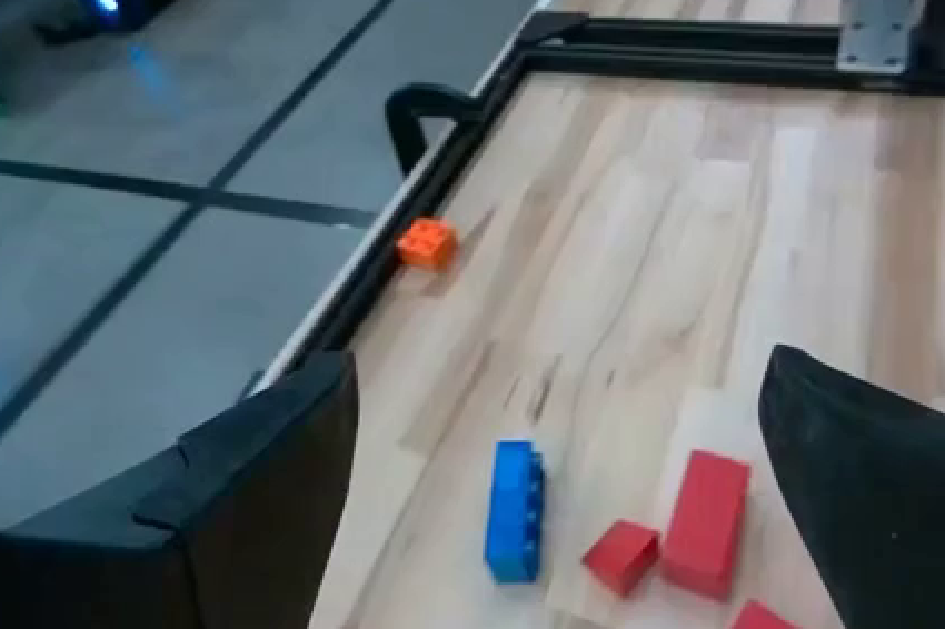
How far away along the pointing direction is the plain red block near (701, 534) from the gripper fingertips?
17.9 centimetres more.
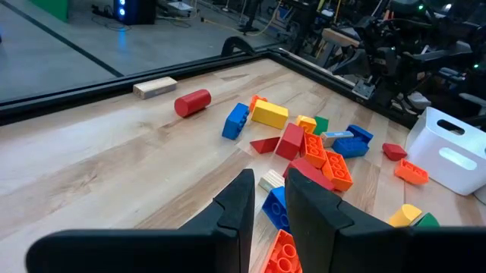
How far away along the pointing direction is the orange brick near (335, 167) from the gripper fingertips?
23.8 centimetres more.
